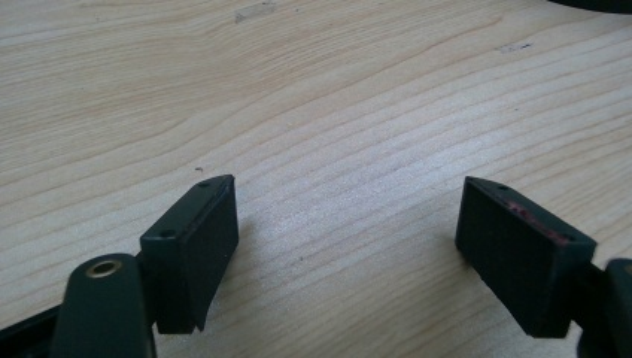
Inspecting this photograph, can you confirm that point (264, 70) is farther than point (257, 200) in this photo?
Yes

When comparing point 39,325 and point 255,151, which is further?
point 255,151

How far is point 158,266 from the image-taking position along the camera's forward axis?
60mm

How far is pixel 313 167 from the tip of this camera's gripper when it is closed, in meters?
0.017

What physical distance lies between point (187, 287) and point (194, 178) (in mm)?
62

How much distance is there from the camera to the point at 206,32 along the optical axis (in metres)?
0.155

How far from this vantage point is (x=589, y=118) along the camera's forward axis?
13.0cm

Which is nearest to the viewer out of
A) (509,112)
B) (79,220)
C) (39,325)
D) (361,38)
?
(39,325)

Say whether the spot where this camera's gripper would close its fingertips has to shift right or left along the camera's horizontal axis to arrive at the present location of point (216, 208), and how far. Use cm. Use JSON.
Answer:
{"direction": "left", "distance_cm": 3.4}

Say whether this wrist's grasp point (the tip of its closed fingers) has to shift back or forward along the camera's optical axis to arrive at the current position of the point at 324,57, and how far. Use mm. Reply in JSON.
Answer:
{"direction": "forward", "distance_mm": 34}

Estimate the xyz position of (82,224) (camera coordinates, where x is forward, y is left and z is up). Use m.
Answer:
(0.108, 0.078, -0.016)

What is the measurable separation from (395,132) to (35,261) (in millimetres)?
132

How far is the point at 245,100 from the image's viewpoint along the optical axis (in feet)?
0.441

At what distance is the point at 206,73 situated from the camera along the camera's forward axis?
14.2 centimetres

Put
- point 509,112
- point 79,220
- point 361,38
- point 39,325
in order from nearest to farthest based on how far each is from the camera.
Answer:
point 39,325, point 79,220, point 509,112, point 361,38

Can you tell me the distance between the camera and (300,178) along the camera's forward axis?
0.117 m

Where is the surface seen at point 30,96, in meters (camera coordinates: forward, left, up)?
(0.135, 0.119, 0.035)

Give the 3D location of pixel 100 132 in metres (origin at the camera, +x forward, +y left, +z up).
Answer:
(0.126, 0.084, 0.018)

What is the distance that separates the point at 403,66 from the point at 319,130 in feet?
0.170

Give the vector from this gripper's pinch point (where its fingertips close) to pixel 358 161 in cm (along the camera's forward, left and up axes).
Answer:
(0.8, -0.6, 1.3)

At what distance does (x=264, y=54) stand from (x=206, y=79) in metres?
0.029

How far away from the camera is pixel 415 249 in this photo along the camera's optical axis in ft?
0.345

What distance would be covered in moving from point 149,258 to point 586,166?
14.6cm

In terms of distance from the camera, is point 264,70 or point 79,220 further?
point 264,70

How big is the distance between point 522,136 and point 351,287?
9.0 centimetres

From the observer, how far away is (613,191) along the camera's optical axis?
114 mm

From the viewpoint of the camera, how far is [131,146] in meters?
0.123
